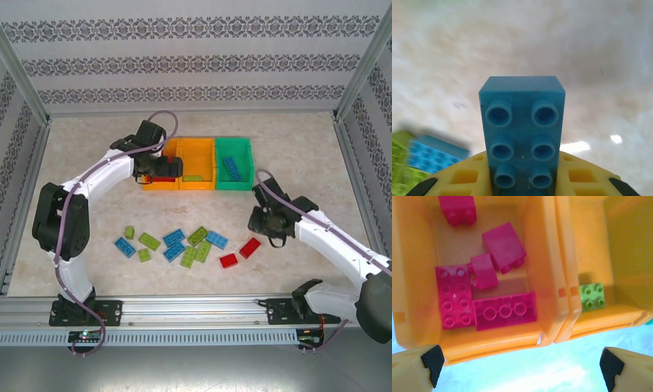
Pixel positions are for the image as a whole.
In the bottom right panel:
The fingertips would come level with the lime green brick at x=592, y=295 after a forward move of 10.2cm.
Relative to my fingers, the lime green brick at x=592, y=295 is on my right.
